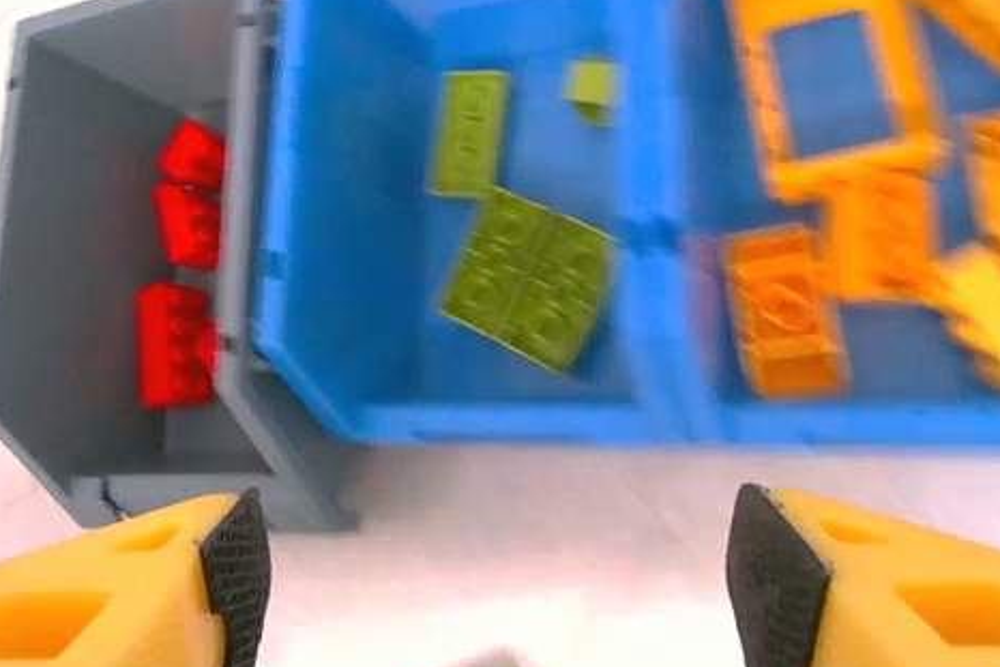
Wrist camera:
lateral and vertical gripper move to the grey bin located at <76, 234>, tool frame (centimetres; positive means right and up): (-21, -12)
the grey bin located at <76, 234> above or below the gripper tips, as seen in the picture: above
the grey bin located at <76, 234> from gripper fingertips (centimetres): 39
